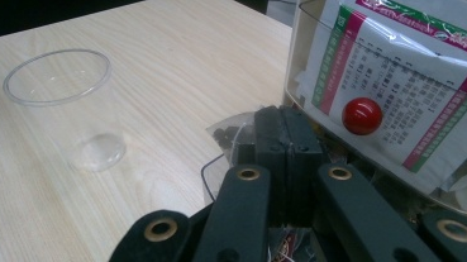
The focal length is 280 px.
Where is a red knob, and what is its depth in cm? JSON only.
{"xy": [362, 113], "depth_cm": 12.1}
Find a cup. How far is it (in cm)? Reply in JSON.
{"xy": [57, 84], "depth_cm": 23.2}
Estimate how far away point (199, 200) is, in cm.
23.9
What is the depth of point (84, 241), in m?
0.21
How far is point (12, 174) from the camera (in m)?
0.25
